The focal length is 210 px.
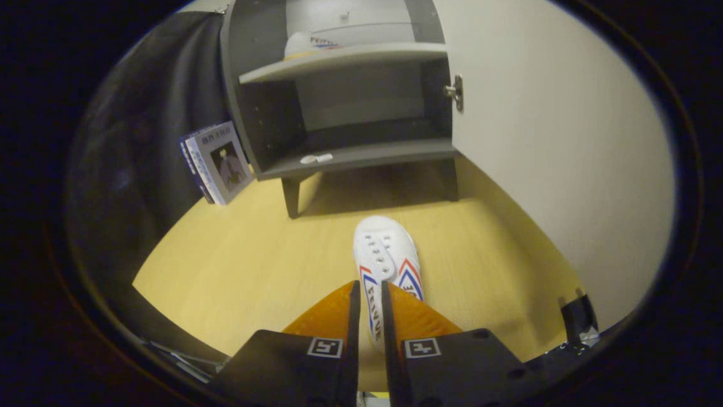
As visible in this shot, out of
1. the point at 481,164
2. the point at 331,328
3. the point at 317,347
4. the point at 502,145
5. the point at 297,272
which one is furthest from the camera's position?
the point at 297,272

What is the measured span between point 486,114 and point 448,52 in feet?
0.47

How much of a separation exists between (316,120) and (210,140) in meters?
0.32

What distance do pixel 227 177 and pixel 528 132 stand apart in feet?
2.24

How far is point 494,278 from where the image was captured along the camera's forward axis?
22.5 centimetres

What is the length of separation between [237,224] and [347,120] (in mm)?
427

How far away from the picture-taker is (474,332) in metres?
0.07

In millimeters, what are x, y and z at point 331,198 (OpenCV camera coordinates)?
(-68, -14, 466)

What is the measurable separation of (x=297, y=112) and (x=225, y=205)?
1.208 feet

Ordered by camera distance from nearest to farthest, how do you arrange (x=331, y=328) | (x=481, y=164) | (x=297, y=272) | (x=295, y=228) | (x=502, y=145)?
(x=331, y=328), (x=502, y=145), (x=481, y=164), (x=297, y=272), (x=295, y=228)

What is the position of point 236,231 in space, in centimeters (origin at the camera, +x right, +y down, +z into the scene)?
(-28.7, 7.3, 41.1)

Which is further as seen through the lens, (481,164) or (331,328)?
(481,164)

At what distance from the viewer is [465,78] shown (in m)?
0.19

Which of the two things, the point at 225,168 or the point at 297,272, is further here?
the point at 225,168

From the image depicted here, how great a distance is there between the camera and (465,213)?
1.149 feet

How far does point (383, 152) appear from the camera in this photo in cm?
33.0

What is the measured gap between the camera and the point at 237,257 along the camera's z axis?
34.1cm

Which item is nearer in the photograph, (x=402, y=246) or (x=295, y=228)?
(x=402, y=246)

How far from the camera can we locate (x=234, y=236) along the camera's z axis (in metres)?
0.40

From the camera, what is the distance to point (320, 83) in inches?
18.29

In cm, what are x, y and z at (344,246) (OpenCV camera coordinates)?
(-2.9, 8.2, 33.5)

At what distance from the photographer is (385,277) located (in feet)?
0.68

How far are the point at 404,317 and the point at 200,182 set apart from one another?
2.242ft
